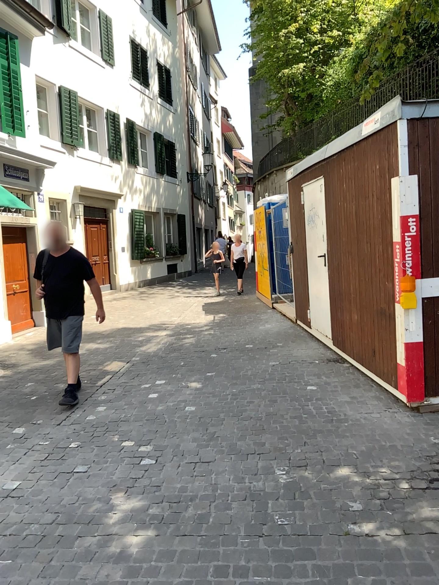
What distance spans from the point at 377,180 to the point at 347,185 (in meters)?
0.57

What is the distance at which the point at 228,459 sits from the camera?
3381mm

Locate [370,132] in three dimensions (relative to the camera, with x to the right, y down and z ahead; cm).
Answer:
(126, -133, 411)

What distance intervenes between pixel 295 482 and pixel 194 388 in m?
2.13

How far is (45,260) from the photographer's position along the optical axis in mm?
4859

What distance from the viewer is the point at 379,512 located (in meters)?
2.62

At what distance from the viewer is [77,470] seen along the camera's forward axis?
337 centimetres

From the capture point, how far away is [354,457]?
3250 millimetres

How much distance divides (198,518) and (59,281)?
296 cm

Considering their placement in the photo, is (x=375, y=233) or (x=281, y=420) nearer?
(x=281, y=420)

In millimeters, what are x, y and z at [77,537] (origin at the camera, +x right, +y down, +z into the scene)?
(-761, 1315, 2607)

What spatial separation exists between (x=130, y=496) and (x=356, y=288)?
2995 mm

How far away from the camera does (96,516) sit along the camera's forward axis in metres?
2.79

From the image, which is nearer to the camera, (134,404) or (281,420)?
(281,420)

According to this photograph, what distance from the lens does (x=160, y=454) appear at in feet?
11.6

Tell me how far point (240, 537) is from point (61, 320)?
3.14 metres

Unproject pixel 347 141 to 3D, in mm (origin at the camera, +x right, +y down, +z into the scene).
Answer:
(1145, -1343, 4398)

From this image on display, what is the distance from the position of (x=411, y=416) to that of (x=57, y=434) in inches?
114

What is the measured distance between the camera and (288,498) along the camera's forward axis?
111 inches

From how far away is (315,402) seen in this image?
435cm
